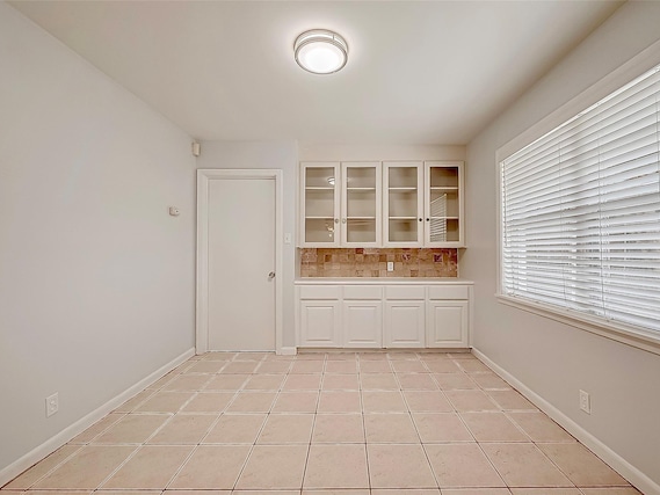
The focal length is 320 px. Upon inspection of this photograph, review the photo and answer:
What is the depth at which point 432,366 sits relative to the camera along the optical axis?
319cm

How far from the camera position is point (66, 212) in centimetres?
204

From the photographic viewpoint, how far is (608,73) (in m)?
1.64

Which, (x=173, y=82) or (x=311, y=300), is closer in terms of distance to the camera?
(x=173, y=82)

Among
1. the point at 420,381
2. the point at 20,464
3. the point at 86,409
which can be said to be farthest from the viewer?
the point at 420,381

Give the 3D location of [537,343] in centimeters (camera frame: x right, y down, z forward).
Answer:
(155, 72, 229)

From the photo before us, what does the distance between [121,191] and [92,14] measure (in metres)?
1.16

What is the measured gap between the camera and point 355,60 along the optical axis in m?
2.09

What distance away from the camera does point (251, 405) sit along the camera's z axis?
2469 mm

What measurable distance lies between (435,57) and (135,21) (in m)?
1.77

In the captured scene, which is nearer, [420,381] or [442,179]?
[420,381]

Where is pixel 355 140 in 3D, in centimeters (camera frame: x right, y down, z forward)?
(31, -124, 370)

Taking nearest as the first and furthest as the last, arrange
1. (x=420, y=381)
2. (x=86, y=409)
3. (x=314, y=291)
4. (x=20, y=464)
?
(x=20, y=464) < (x=86, y=409) < (x=420, y=381) < (x=314, y=291)

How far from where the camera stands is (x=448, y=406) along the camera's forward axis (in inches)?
92.9

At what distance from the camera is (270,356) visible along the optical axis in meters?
3.60

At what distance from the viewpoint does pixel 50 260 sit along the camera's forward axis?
6.35 ft

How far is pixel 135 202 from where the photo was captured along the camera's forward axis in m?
2.68

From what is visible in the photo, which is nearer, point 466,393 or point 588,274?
point 588,274

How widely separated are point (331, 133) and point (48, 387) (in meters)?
3.06

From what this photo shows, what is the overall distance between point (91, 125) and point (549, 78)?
10.4ft

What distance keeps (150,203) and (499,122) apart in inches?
128

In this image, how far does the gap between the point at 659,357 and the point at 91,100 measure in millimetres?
3546

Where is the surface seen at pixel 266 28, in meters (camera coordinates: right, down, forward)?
(-0.36, -1.24, 1.83)
